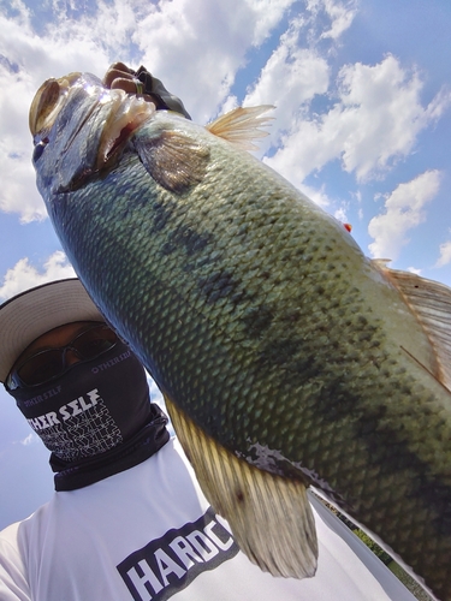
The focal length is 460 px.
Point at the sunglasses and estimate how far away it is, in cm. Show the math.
Pixel: (58, 358)
Edge pixels: (6, 385), (113, 333)
Size in the image = sqrt((113 - 6)^2 + (385 - 333)^2) = 119 px
True size: about 14.8 cm
Distance from the camera = focal length * true size / size in the image = 460 * 14.8 / 119 = 57.2 cm
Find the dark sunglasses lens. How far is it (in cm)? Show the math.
Pixel: (41, 367)
Edge pixels: (21, 379), (61, 356)
Size in the image = sqrt((61 - 21)^2 + (379 - 356)^2) = 46 px
True size: about 5.8 cm
Distance from the camera = focal length * true size / size in the image = 460 * 5.8 / 46 = 58.0 cm
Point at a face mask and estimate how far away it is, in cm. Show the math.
Pixel: (89, 405)
Edge pixels: (34, 429), (146, 381)
Size in the image = sqrt((146 - 34)^2 + (429 - 381)^2) = 122 px
True size: about 14.3 cm
Distance from the camera = focal length * true size / size in the image = 460 * 14.3 / 122 = 53.9 cm
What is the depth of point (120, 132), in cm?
39.1
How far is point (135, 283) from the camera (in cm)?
32.5
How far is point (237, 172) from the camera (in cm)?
34.2
